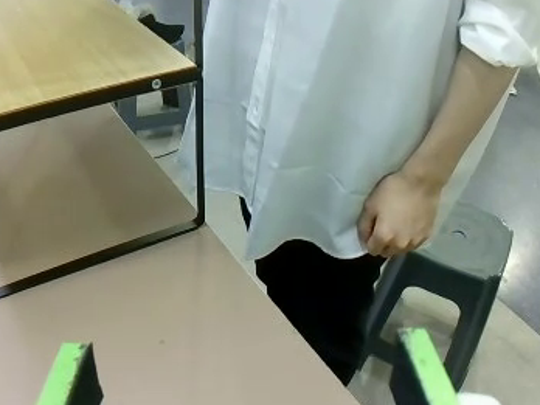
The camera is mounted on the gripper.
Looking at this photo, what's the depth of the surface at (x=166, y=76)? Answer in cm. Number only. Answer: 42.1
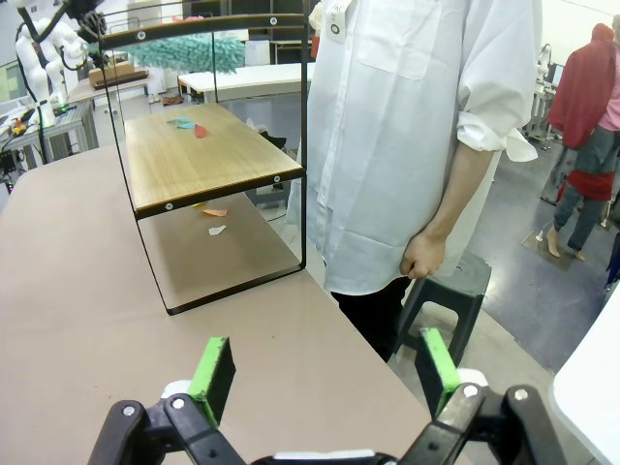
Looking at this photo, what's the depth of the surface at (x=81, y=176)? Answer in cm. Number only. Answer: 78.6
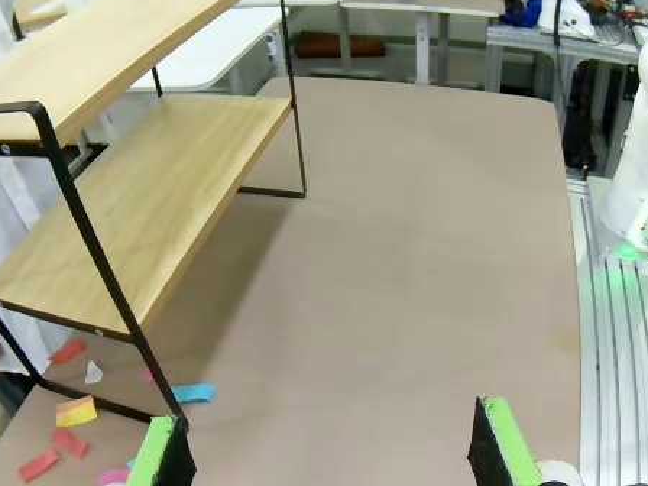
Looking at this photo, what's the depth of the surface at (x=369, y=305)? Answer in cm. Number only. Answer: 61.0
